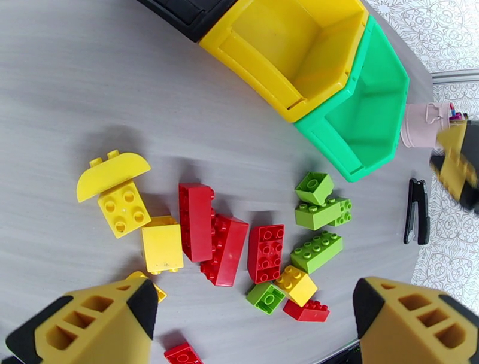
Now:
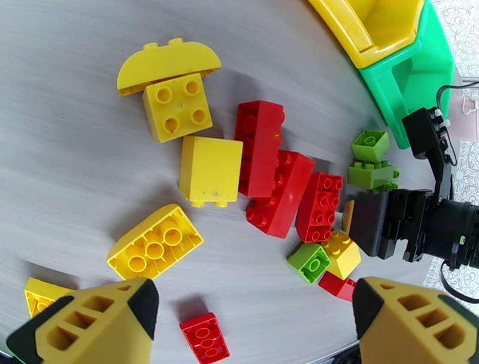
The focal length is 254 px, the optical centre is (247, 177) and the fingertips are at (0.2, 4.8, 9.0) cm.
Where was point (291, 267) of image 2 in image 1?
[249, 302]
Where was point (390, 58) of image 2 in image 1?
[320, 108]
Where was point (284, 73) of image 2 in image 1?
[216, 144]
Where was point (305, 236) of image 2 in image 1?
[255, 278]
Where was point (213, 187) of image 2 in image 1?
[163, 260]
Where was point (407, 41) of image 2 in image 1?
[337, 87]
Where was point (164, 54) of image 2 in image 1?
[106, 169]
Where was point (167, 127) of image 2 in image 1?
[118, 229]
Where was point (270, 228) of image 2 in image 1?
[217, 281]
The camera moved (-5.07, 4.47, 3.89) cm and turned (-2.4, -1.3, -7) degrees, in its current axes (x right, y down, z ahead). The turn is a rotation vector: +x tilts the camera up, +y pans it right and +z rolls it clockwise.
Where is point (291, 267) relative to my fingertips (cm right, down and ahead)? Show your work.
Same point in image 1: (249, 302)
Lens distortion: small
Without the rotation = (249, 302) rotated by (2.4, 1.3, 7) degrees = (240, 289)
Disparity in x = 240 - 291 = -51 px
Pixels from centre = 240 - 247 = -7 px
Depth = (focal length * move right - pixels from centre * move ahead) / disparity = (254 * (-5.07) - (-7) * 3.89) / (-51) = (-1287.78 - (-27.23)) / (-51) = -1260.55 / (-51) = 24.7 cm
Right of the camera ≈ 4.5 cm
Down from the camera ≈ 9.4 cm
Offset = (right, down, depth) - fingertips = (4.5, 9.4, 24.7) - (0.2, 4.8, 9.0) = (4.3, 4.6, 15.7) cm
Would closing now pinch that exact spot? no
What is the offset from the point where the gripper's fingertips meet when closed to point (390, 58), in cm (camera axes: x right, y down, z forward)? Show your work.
Same point in image 1: (320, 108)
Lens distortion: too large to triangulate
Depth ≈ 18.9 cm
Right of the camera ≈ 13.6 cm
Down from the camera ≈ -11.3 cm
Offset = (right, down, depth) - fingertips = (13.6, -11.3, 18.9) - (0.2, 4.8, 9.0) = (13.4, -16.1, 9.9) cm
Would closing now pinch that exact spot? no
